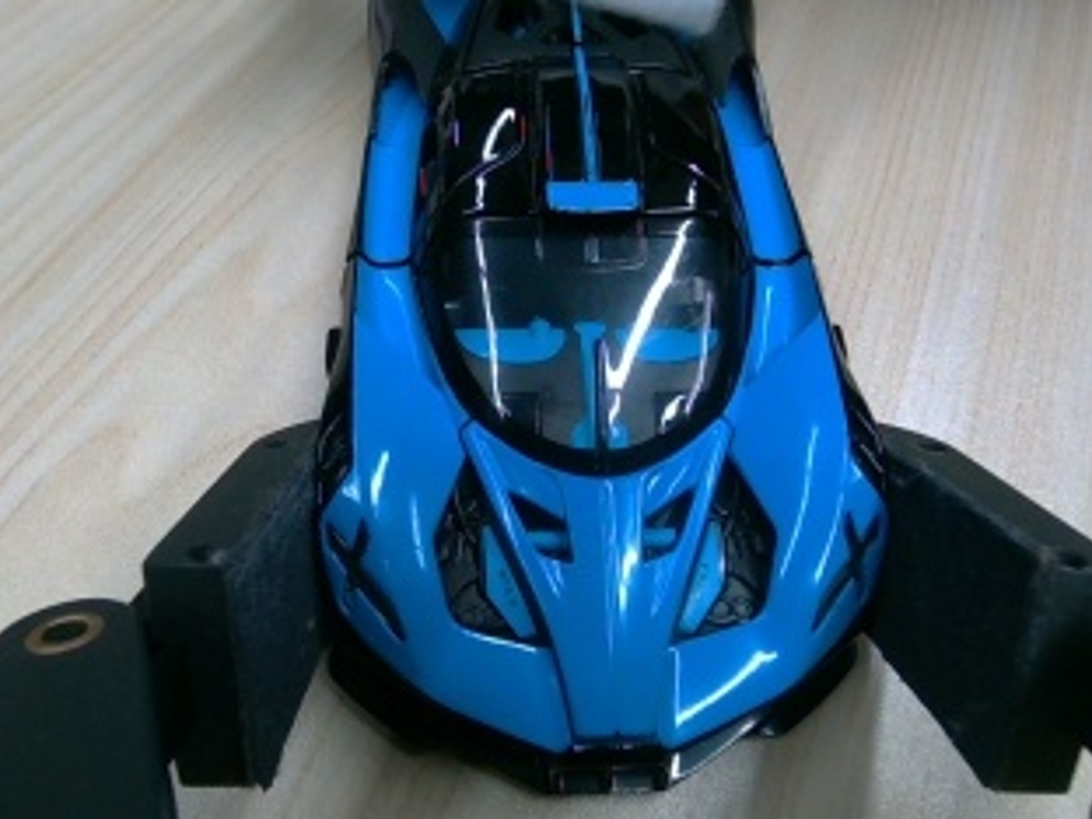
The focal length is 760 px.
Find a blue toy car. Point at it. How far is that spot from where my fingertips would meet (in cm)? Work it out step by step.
Where the fingertips would meet: at (590, 470), depth ≈ 11.4 cm
Blue toy car: at (600, 456), depth ≈ 7.9 cm
Ahead = object depth − fingertip depth = 7.9 − 11.4 = -3.5 cm
Right of the fingertips ≈ -0.2 cm
Down from the fingertips ≈ -0.4 cm
Total distance = √(ahead² + right² + down²) = √((-3.5)² + (-0.2)² + (-0.4)²) = 3.5 cm
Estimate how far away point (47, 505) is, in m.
0.11
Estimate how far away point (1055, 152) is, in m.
0.15
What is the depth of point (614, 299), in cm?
8.4
